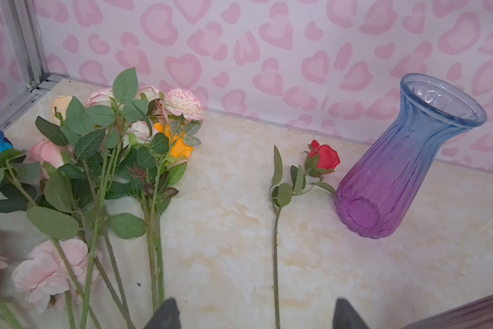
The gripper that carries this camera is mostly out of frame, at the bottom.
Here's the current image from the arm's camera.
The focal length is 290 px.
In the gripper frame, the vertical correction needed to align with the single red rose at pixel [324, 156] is 0.145 meters down.
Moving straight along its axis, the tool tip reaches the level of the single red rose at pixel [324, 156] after 0.384 meters.
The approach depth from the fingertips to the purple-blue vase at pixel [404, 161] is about 0.261 meters.
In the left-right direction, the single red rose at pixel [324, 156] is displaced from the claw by 0.131 meters to the right.
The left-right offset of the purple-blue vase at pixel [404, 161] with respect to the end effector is 0.199 meters to the right.
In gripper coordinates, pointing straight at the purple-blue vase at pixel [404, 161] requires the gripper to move down.
